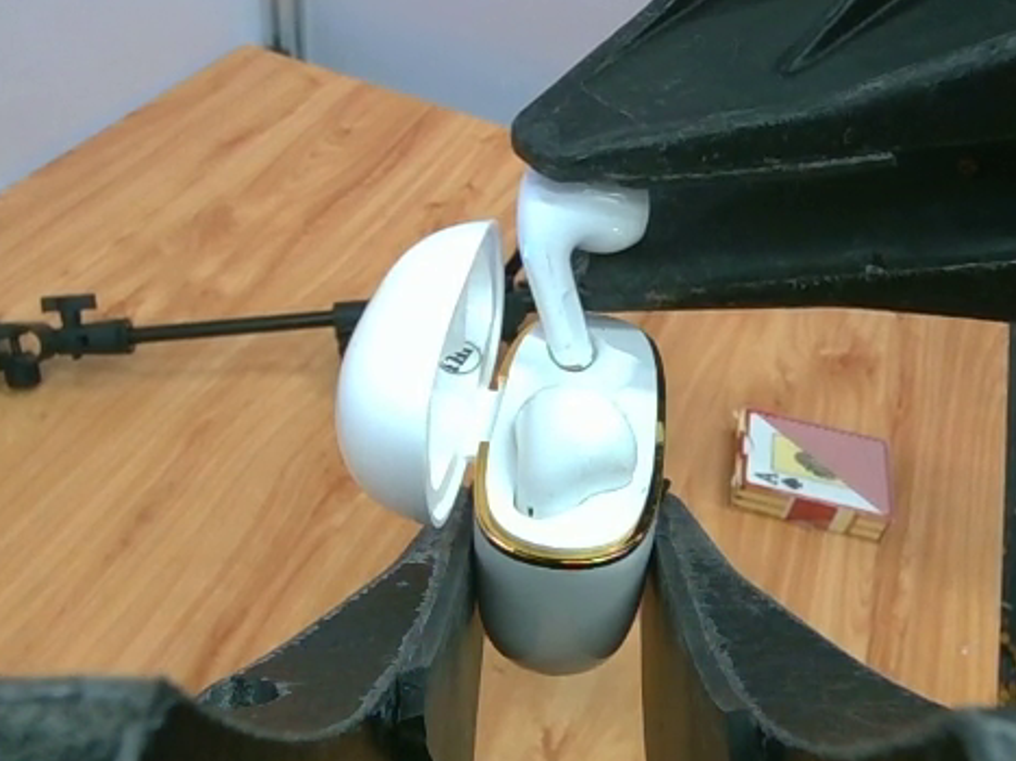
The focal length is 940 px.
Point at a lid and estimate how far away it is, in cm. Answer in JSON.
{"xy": [414, 394], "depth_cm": 10.4}
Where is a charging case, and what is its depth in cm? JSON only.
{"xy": [562, 431], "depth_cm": 11.1}
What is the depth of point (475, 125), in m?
0.819
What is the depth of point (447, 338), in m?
0.113
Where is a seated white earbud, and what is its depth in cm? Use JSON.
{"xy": [575, 216], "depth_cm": 12.5}
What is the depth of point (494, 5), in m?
0.814
